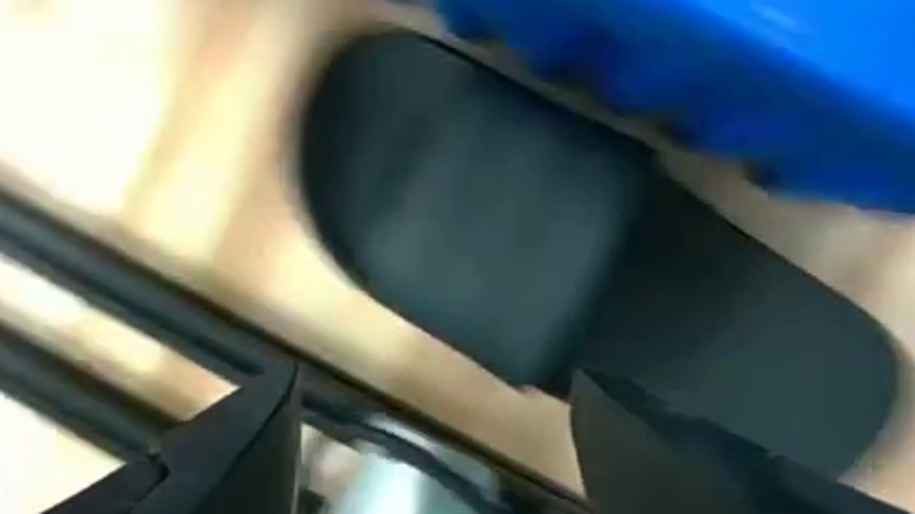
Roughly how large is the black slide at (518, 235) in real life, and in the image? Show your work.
Physical size ≈ 24.3 cm
Edge pixels: (305, 128), (884, 418)
Apparent size = √((884 − 305)² + (418 − 128)²) = 648 px
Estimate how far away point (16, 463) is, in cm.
31.1
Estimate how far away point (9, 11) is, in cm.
30.7
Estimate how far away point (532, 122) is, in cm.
23.1
